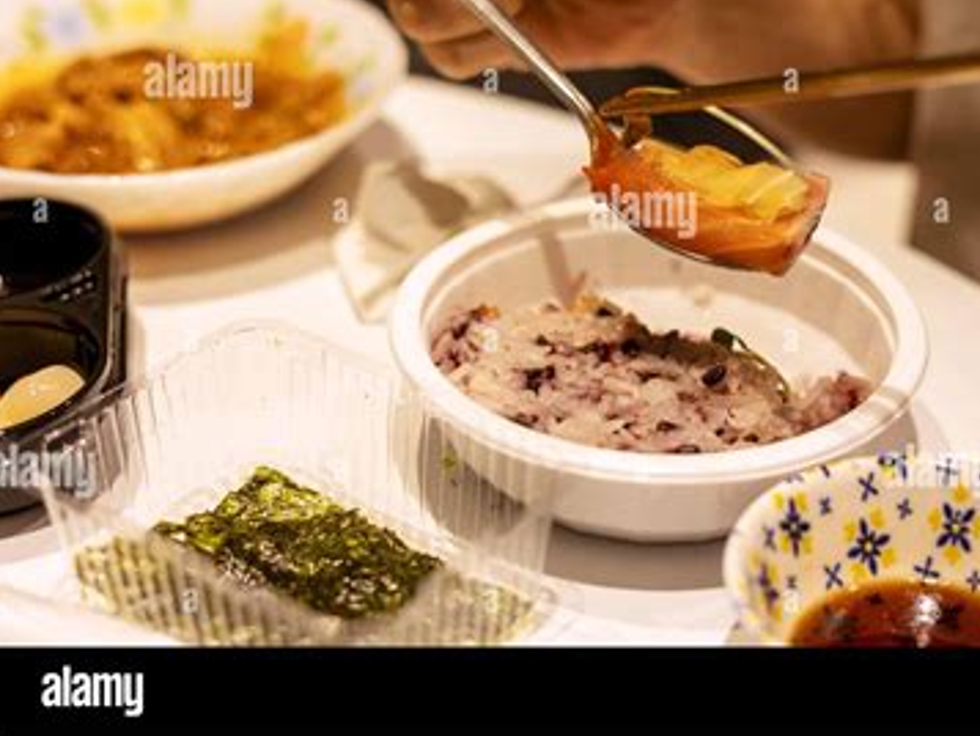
How wide do my fingers need to spread to hold the clear plastic container?
About 7.7 cm.
If I'm looking through this camera, how far away is the patterned bowl at <929, 547>?
About 58.0 cm.
How long would a straight line from the orange food piece at <709, 201> to the patterned bowl at <929, 547> be?
About 10.6 cm.
